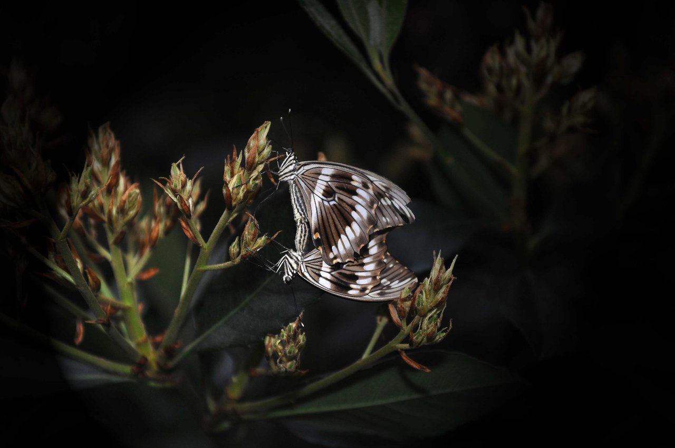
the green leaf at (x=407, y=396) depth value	35.7 centimeters.
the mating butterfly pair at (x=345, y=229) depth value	31.7 centimeters.
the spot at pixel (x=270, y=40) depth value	46.4 centimeters.
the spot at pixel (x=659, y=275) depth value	45.2 centimeters.
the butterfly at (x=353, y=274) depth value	31.0 centimeters.
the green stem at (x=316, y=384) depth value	34.2 centimeters.
